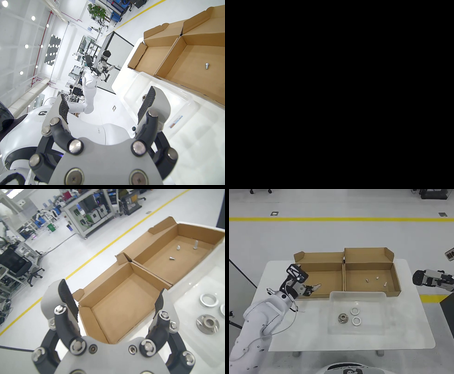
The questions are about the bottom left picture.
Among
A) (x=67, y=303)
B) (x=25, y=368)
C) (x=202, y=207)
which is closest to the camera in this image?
(x=67, y=303)

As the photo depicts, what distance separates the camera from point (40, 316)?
1692 mm

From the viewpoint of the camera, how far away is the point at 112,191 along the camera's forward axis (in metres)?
2.631

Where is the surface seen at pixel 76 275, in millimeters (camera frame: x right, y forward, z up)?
(-749, 1967, 125)

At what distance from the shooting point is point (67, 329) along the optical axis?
6.8cm

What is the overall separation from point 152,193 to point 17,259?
4.557 metres

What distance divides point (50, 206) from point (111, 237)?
5.515 metres

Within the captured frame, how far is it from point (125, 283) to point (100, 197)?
3501 mm

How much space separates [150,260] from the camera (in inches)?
19.05

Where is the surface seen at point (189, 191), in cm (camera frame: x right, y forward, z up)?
(198.8, 219.3, 234.1)

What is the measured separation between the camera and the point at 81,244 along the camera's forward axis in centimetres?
279.5

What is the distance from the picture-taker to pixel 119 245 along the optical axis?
1.983 m

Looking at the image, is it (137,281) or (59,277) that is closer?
(137,281)

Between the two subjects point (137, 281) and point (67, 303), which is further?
point (137, 281)

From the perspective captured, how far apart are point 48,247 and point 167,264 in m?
4.729

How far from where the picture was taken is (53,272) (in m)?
2.493

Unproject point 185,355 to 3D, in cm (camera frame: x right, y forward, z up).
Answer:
(5.1, 5.9, -5.2)

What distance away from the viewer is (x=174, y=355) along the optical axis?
6.6cm

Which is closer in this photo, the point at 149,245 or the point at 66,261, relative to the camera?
the point at 149,245

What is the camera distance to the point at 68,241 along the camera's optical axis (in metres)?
3.393

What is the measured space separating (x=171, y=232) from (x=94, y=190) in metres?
3.004

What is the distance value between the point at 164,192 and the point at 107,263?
3.025m

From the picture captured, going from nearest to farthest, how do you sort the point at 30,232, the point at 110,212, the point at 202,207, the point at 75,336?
the point at 75,336
the point at 202,207
the point at 110,212
the point at 30,232
